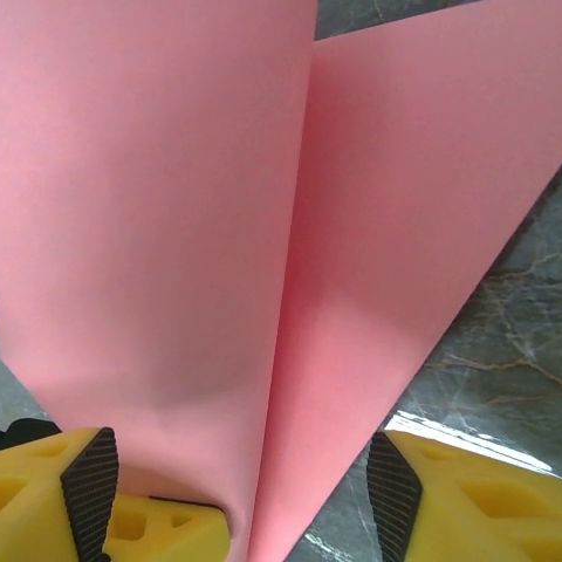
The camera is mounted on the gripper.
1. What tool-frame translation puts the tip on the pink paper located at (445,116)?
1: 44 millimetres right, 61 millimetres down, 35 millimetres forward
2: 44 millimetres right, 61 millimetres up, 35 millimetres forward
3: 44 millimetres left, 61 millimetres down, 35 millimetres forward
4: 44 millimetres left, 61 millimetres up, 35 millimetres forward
2
